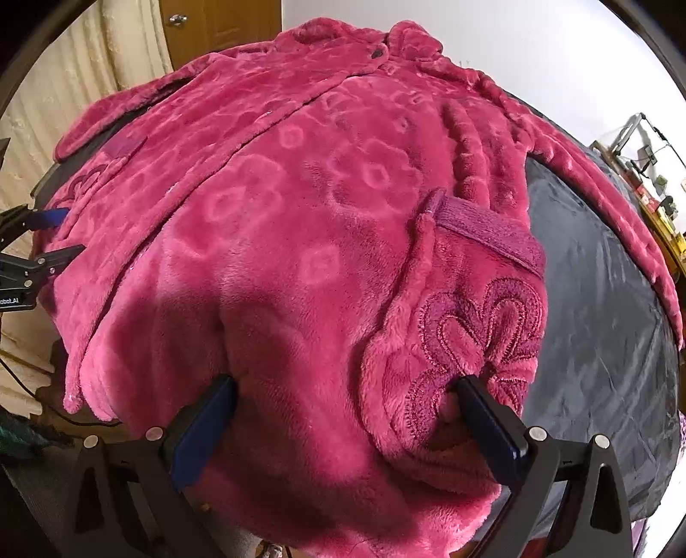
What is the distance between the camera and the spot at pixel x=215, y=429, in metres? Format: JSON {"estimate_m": 0.084}
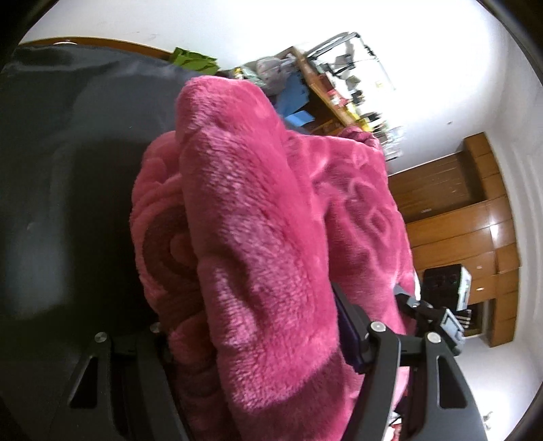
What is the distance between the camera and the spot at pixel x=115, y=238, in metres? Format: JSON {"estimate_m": 0.141}
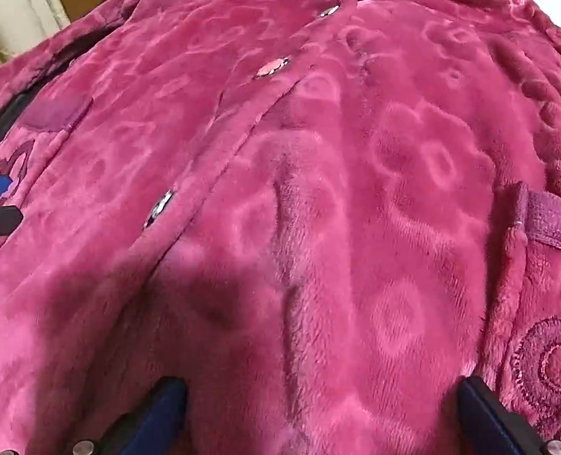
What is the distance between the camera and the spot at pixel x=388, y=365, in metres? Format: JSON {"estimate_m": 0.096}
